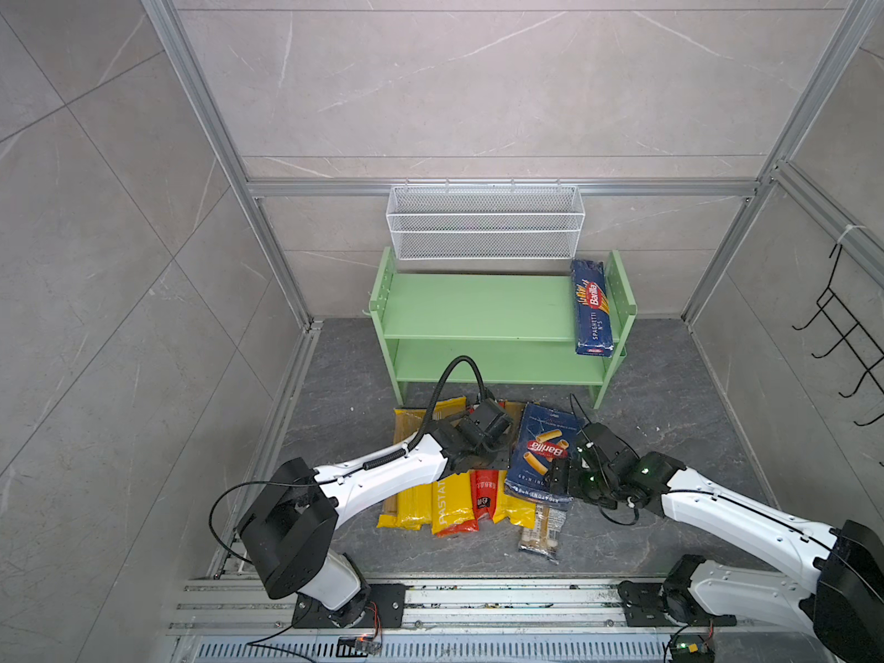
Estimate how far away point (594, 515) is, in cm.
86.1
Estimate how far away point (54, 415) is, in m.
0.531
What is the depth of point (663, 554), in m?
0.818
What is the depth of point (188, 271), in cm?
76.4
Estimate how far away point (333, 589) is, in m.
0.596
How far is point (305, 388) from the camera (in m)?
1.072
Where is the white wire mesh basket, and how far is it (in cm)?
(419, 229), 95.2 cm
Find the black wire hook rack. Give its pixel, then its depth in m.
(882, 374), 0.686 m
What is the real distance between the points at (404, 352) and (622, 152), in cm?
67.4
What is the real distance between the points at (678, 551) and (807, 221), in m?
0.720
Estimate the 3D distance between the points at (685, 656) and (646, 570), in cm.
14.3
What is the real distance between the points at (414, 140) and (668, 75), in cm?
51.9
